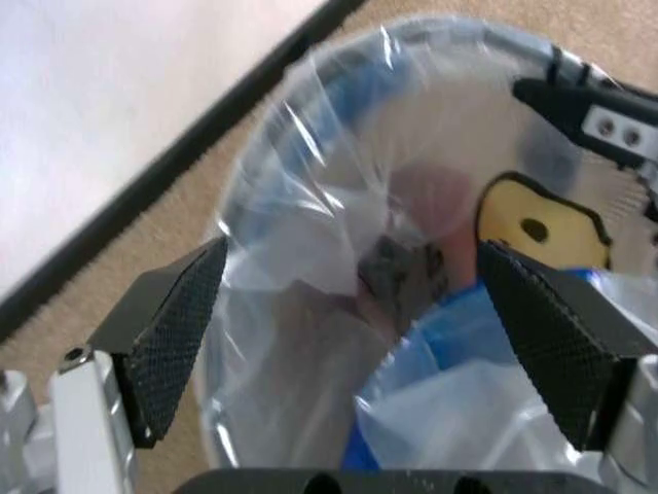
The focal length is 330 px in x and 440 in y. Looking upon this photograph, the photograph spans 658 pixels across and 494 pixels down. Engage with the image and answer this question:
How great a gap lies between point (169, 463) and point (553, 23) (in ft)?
2.548

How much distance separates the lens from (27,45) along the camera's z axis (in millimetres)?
274

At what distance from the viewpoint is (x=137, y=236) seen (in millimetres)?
483

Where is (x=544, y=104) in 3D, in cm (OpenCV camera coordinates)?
(11.5, -5.7, 17.5)

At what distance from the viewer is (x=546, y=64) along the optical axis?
0.169m

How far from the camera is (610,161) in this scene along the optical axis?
171 mm

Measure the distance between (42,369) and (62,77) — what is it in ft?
1.007

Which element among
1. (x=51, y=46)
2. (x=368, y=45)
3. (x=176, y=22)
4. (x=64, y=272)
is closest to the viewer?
(x=368, y=45)

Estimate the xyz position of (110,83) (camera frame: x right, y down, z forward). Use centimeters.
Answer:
(-22.2, -12.8, 34.2)

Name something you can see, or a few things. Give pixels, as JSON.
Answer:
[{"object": "bag", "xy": [340, 309]}]

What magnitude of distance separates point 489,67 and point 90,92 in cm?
36.2

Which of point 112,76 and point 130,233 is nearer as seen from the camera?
point 112,76

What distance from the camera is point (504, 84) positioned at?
7.23 inches

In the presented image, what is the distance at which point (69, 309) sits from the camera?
1.512 feet

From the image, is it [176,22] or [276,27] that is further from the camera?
[276,27]

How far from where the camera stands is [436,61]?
180 millimetres

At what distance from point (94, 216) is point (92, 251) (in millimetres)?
51

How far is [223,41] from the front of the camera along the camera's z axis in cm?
41.1
